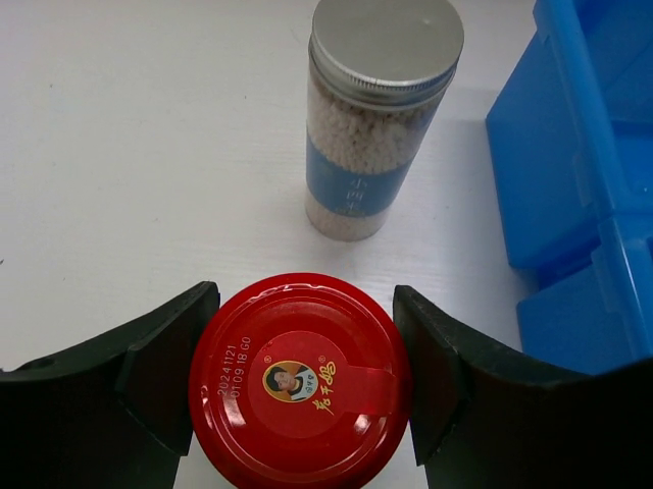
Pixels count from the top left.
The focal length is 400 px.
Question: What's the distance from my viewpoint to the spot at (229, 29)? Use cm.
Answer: 34.4

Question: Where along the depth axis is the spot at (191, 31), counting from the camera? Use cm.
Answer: 34.2

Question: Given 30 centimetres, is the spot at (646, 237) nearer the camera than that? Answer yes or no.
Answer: Yes

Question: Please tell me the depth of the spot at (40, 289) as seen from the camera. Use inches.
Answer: 10.1

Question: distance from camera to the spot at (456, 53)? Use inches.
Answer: 5.7

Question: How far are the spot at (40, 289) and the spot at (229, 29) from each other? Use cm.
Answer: 25.6

